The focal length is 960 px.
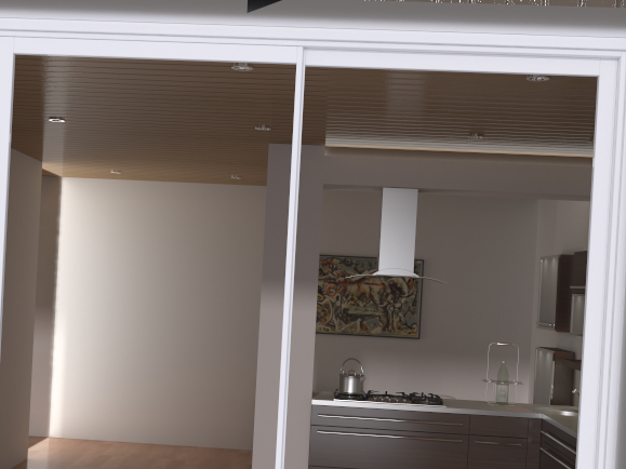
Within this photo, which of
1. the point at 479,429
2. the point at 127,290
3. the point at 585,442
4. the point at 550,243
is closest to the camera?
the point at 585,442

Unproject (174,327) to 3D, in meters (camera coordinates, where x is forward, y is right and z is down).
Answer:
(9.73, -1.42, 0.96)

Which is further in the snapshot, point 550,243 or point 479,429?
point 550,243

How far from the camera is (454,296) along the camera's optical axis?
9.74 metres

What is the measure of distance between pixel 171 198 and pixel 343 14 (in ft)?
21.6

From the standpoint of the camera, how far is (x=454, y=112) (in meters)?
5.44

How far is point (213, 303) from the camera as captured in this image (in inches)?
384

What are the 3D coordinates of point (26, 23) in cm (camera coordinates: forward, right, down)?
(343, -103, -76)

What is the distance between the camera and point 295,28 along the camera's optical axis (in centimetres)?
342

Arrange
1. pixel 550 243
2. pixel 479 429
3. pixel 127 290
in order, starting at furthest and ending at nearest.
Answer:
pixel 127 290 → pixel 550 243 → pixel 479 429

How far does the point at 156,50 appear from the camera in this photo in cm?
345

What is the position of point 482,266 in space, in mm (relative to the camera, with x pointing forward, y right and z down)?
(9747, 1694, 325)

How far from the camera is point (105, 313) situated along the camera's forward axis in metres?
9.74

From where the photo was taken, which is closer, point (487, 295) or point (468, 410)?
point (468, 410)

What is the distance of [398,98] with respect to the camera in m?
5.12

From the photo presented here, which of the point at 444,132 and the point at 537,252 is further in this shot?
the point at 537,252

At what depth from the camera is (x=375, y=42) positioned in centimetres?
344

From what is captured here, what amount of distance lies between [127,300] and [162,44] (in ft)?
21.6

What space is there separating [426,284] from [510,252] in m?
0.89

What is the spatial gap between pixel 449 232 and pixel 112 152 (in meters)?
3.66

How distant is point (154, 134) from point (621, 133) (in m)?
3.94

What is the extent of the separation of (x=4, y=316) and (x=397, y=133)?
12.0 ft

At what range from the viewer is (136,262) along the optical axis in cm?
977
